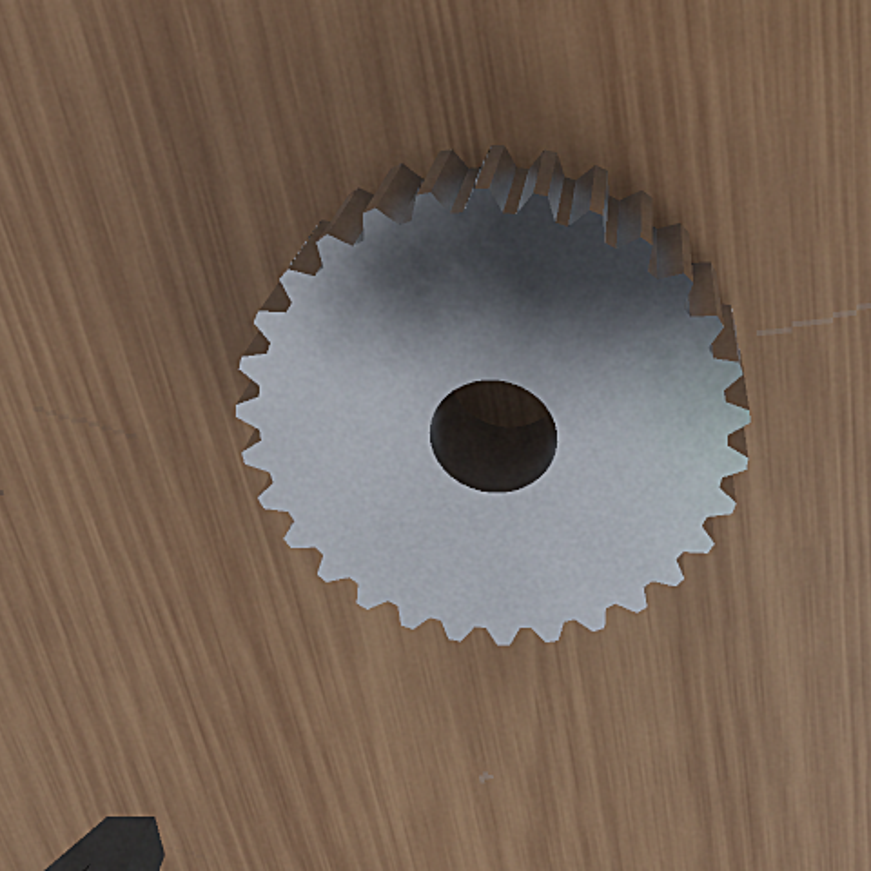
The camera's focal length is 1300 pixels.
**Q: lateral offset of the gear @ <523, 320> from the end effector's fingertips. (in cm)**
left 1.4

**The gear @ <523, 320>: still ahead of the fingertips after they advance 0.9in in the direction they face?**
yes

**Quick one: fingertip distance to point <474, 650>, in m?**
0.081

